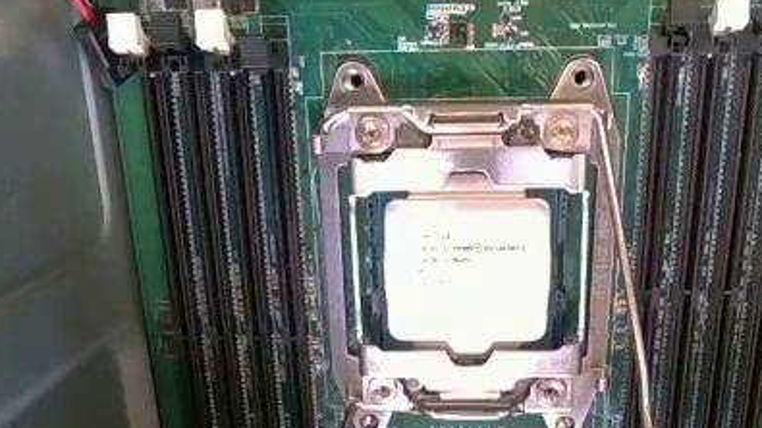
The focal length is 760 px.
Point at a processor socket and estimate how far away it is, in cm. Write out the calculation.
Pixel: (465, 214)
Edge pixels: (467, 102), (470, 418)
Size in the image = √((470 - 467)² + (418 - 102)²) = 316 px
Actual size ≈ 8.5 cm
Distance from the camera = focal length × actual size / size in the image = 760 × 8.5 / 316 = 20.4 cm
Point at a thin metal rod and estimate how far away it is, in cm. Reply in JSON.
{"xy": [610, 182], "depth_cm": 18.3}
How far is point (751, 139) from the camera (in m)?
0.19
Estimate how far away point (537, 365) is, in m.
0.20
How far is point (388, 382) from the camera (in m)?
0.21
